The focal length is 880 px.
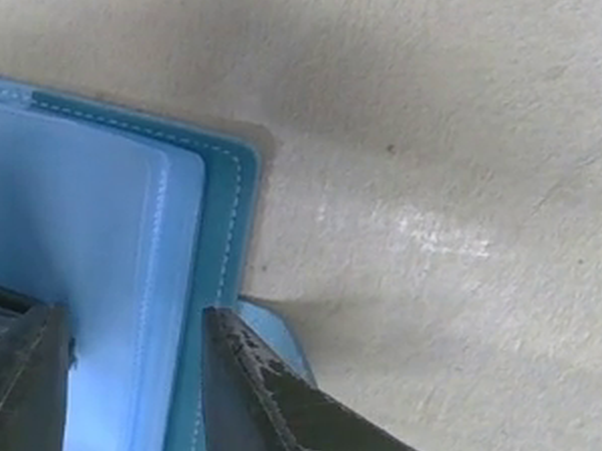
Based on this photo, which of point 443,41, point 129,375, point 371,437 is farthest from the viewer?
point 129,375

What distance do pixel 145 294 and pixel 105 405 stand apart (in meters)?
0.037

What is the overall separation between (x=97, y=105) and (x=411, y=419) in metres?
0.105

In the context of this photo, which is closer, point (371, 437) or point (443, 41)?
point (371, 437)

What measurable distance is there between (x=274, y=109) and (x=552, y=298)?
0.234ft

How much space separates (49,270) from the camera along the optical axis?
0.708 ft

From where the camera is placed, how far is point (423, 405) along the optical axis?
214mm

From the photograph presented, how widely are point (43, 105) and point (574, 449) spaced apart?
145mm

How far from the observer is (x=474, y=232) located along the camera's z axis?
19.7cm

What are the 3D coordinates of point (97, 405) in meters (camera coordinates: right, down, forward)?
(-0.054, 0.048, 0.227)

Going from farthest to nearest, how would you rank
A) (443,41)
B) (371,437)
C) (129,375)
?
(129,375)
(443,41)
(371,437)

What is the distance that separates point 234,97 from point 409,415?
0.086 metres

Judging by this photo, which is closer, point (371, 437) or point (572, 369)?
point (371, 437)

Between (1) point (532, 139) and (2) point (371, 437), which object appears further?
(1) point (532, 139)

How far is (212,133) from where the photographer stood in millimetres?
198

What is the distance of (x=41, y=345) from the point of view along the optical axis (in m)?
0.115

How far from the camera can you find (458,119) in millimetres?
189

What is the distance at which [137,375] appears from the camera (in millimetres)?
220

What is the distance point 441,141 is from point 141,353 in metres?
0.089

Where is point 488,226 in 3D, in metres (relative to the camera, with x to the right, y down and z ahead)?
(0.038, 0.000, 0.196)

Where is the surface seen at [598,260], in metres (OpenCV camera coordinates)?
(0.060, 0.007, 0.193)

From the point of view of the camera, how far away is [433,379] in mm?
212

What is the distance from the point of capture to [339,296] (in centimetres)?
20.9
